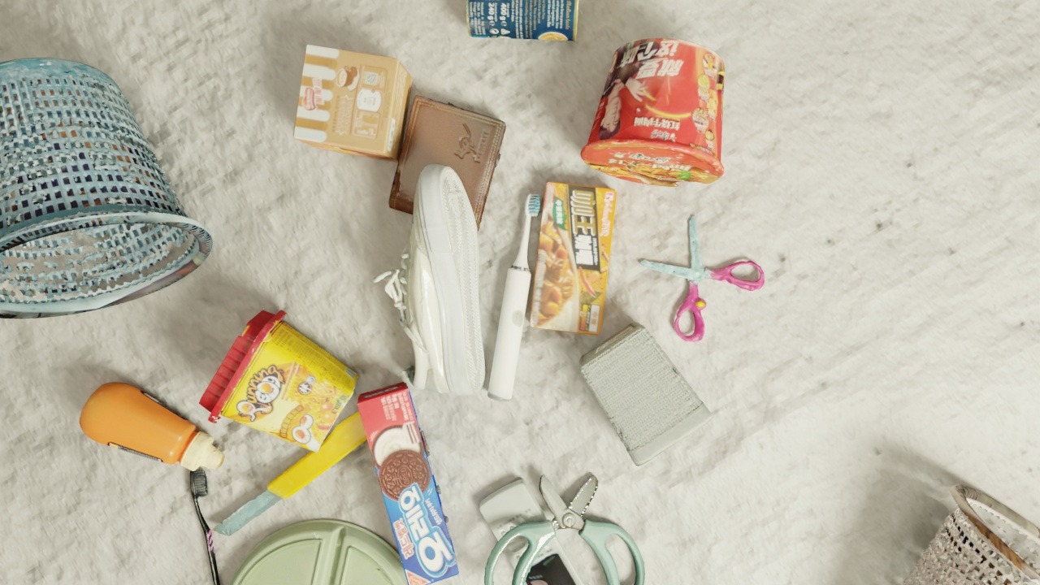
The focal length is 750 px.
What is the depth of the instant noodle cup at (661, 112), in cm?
72.1
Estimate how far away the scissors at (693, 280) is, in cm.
78.4
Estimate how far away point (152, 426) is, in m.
0.77
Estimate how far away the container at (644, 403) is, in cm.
75.8
